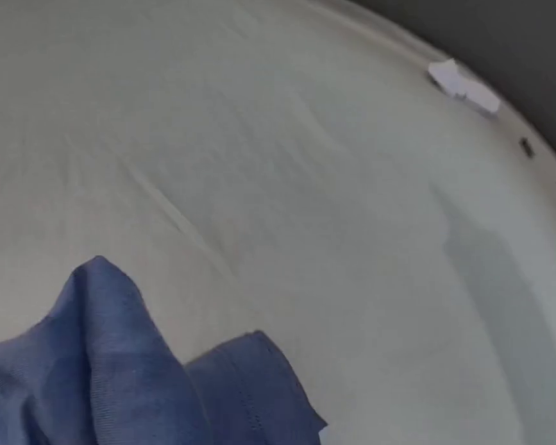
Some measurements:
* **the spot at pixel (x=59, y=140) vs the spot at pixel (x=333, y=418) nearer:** The spot at pixel (x=333, y=418)
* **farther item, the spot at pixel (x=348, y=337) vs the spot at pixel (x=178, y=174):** The spot at pixel (x=178, y=174)
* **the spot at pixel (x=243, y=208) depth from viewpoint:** 0.249 m
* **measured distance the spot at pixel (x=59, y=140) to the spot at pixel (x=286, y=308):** 0.213 m
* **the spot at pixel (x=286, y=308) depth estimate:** 0.206 m
